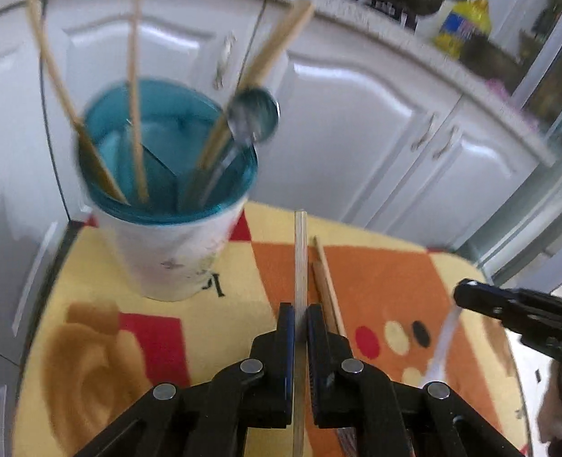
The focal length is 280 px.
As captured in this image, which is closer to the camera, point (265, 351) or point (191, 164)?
point (265, 351)

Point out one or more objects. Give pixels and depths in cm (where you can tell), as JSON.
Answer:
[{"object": "speckled counter", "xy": [347, 18], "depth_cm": 35.4}, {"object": "metal spoon", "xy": [257, 116], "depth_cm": 17.2}, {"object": "fork", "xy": [347, 442], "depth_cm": 17.5}, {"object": "pale chopstick", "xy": [300, 263]}, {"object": "patterned mat", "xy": [393, 277], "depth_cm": 32.2}]

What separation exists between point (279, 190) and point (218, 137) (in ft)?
1.59

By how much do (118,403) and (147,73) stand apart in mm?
520

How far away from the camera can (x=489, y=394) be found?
0.24 m

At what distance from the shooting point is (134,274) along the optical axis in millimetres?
184

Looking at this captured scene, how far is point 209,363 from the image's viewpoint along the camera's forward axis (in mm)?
197

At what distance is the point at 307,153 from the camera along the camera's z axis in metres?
0.60

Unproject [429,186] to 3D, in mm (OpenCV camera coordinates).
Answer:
(399, -120, 674)

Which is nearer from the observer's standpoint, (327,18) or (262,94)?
(262,94)

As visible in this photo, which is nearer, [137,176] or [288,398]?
[288,398]

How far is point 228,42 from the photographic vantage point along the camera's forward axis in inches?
15.55

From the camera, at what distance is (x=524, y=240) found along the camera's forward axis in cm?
76.9

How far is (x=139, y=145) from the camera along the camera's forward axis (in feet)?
0.59

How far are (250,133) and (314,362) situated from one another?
147 mm

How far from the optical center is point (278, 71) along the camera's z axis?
0.45m

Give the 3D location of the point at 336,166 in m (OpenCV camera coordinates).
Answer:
(0.127, -0.144, 0.629)

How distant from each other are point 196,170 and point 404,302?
26.6 centimetres
